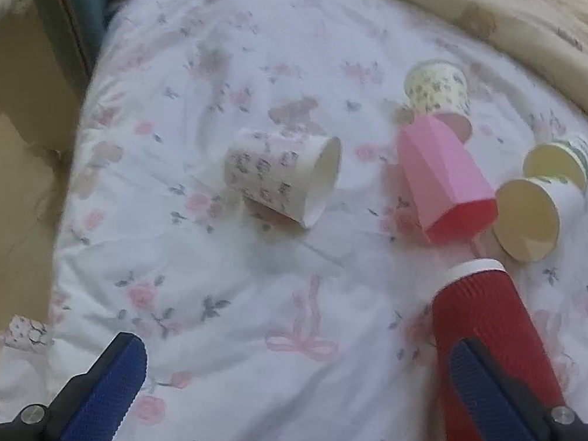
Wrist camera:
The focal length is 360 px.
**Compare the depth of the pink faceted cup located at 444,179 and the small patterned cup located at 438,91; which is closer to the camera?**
The pink faceted cup

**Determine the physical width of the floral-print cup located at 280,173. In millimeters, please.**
59 mm

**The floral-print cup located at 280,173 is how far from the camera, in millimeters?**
241 mm

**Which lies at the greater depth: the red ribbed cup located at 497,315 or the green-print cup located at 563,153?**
The green-print cup

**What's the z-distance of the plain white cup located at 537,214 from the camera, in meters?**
0.24 m

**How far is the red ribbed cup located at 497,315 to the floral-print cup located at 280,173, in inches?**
7 in

